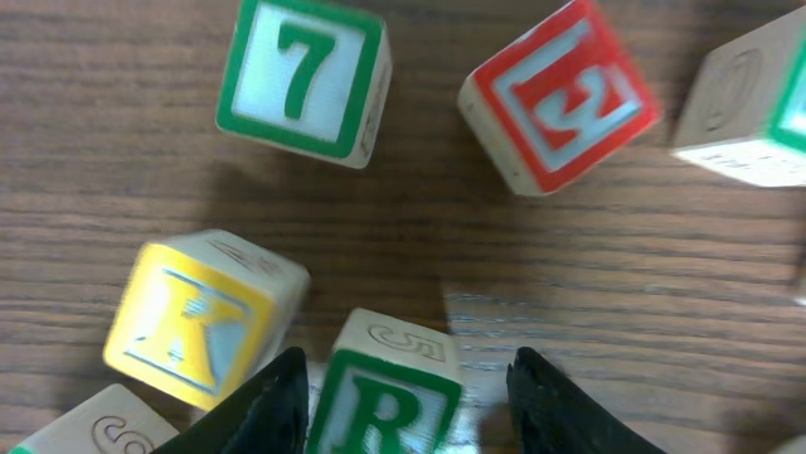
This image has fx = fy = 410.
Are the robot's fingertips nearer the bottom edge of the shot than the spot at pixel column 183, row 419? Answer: No.
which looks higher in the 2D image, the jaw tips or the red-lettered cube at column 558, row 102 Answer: In the 2D image, the red-lettered cube at column 558, row 102 appears higher than the jaw tips.
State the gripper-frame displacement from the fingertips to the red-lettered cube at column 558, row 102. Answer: That's 3.2 cm right, 5.8 cm up and 1.5 cm forward.
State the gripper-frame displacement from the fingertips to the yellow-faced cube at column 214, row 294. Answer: That's 4.0 cm left, 2.1 cm up and 0.1 cm forward.
